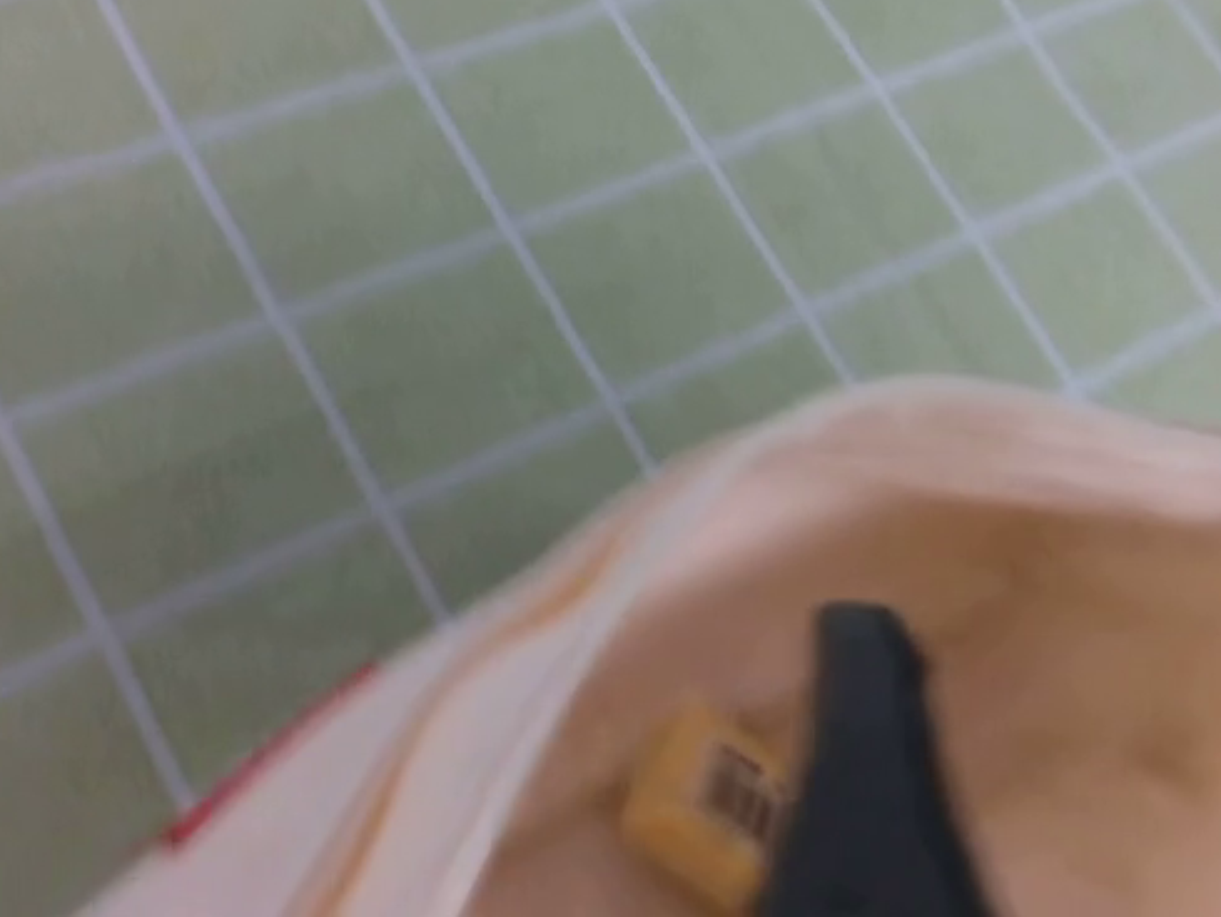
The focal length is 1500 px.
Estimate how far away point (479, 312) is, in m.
0.309
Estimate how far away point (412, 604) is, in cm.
27.6
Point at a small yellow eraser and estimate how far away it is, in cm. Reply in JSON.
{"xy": [703, 811], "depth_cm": 26.1}
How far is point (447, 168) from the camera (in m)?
0.323
